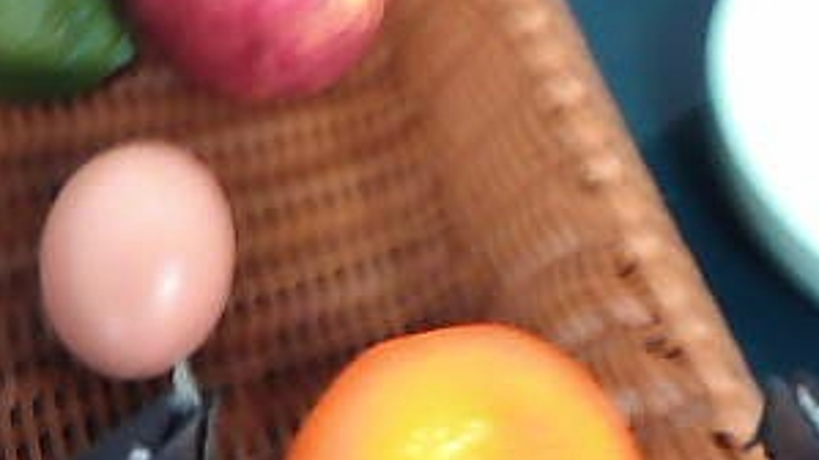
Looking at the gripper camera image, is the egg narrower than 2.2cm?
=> No
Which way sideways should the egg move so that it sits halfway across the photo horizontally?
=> Right
